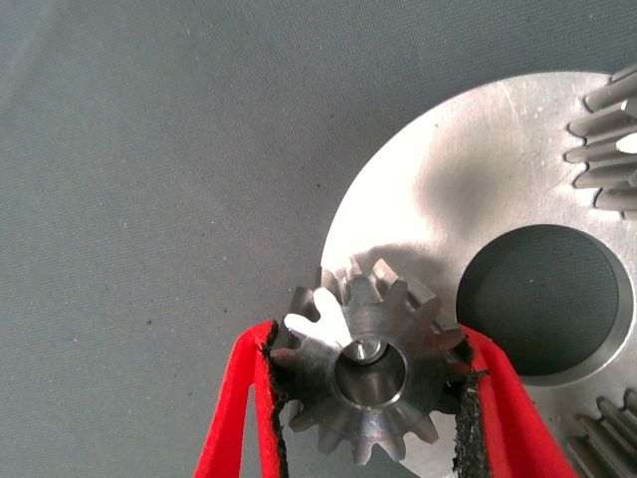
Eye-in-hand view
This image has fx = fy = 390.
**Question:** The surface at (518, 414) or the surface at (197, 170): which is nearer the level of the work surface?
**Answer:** surface at (197, 170)

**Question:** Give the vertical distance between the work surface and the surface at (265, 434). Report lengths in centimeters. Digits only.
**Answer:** 6.3

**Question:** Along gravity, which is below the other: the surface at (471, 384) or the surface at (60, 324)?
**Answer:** surface at (60, 324)

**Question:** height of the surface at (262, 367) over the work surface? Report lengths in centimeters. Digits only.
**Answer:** 5.1

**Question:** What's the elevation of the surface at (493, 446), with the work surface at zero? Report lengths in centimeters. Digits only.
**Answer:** 6.0

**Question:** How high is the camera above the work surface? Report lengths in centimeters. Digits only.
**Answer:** 12.4

